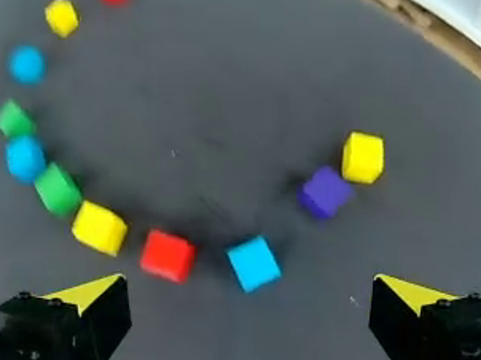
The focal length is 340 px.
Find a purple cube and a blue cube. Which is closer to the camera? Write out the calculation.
Purple cube: pixel (325, 193), depth ≈ 27.0 cm
Blue cube: pixel (254, 265), depth ≈ 24.4 cm
Comparison: 24.4 < 27.0
Answer: blue cube
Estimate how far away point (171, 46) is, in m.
0.370
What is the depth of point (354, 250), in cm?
28.0
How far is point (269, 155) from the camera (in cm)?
31.5
